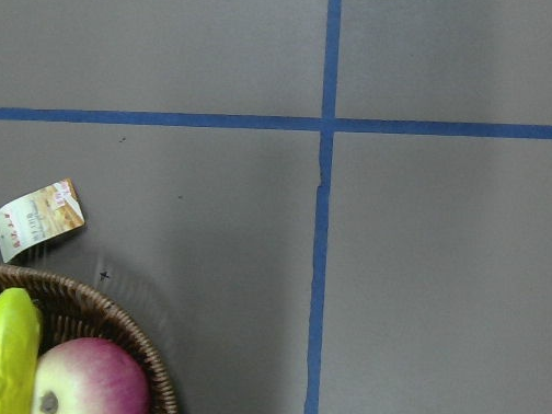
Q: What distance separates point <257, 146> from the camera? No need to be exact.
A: around 386 mm
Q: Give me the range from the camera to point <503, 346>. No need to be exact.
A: around 351 mm
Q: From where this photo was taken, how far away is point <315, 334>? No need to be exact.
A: around 369 mm
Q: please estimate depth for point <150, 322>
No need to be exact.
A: around 387 mm
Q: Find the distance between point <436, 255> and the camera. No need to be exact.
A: around 361 mm
